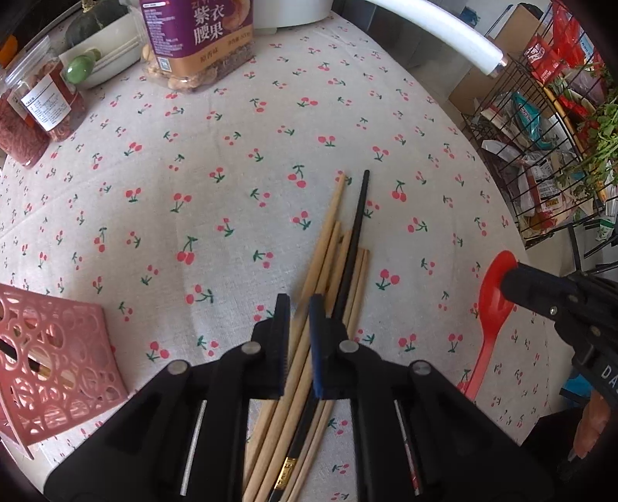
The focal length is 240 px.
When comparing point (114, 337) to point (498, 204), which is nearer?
point (114, 337)

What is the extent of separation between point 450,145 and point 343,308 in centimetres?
18.8

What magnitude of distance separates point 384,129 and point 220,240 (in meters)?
0.158

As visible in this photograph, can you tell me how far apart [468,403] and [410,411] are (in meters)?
0.019

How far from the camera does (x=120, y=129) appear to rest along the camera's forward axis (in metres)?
0.150

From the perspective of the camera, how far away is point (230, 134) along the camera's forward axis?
0.521 feet

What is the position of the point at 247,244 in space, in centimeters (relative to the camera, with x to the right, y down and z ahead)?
(-3.0, 0.1, 13.9)

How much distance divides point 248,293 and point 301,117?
13.6cm

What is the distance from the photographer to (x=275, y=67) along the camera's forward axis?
0.185 meters

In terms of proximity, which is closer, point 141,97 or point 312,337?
point 312,337

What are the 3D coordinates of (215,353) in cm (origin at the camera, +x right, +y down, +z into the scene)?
(-4.7, 6.4, 11.9)

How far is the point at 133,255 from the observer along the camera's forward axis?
0.419ft

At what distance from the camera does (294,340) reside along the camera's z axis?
0.123 m

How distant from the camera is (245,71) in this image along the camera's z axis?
0.180 metres

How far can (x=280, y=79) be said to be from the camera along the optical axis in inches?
7.12

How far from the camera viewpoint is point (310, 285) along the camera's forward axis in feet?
0.434

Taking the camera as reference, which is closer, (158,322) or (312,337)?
(312,337)

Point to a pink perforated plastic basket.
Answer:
[58,367]
